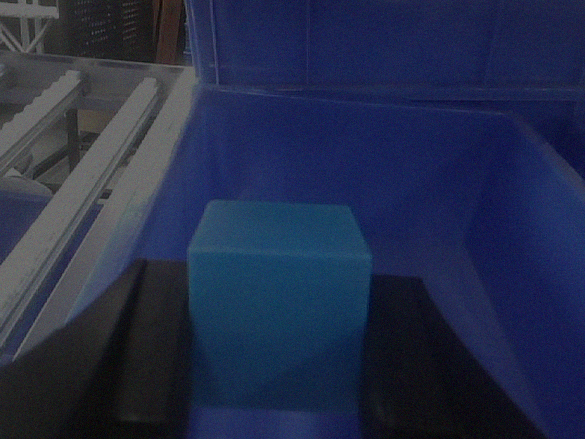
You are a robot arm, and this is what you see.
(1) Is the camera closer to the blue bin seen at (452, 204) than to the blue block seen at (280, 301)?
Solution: No.
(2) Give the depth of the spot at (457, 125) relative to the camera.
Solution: 58.0 cm.
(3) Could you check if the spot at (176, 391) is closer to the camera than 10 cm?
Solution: Yes.
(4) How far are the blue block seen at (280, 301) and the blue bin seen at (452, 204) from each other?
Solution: 55.6 cm.
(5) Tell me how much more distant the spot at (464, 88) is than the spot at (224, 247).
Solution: 48.8 cm.
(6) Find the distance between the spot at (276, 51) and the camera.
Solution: 56.1 cm.
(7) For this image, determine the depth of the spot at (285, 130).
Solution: 58.3 cm.
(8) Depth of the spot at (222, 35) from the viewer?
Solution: 55.0 cm.
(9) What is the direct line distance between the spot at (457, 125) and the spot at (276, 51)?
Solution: 20.8 cm.
